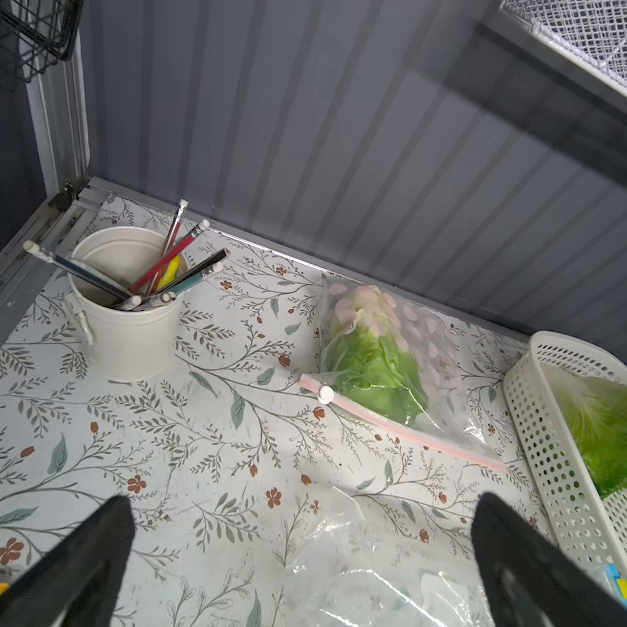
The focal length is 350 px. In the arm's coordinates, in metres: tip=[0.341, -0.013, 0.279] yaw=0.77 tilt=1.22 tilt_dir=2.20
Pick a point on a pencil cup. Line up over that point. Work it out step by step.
Pencil cup: at (129, 340)
Where the gripper would land: (187, 602)
Error right in the picture ≈ -0.091 m
Error up in the picture ≈ 0.161 m
Picture right, in the arm's axes = (cos(yaw), sin(yaw)) = (cos(0.77), sin(0.77)) = (0.718, 0.696)
Picture up, in the arm's axes = (-sin(yaw), cos(yaw)) = (-0.696, 0.718)
Move = error right × picture right + error up × picture up = -0.091 × (0.718, 0.696) + 0.161 × (-0.696, 0.718) = (-0.177, 0.052) m
Target = tip + move = (0.341, -0.013) + (-0.177, 0.052) = (0.164, 0.039) m
Distance to move = √((-0.177)² + 0.052²) = 0.184 m
Lined up to begin with (within 0.02 m)? 0.184 ≥ 0.02, so no
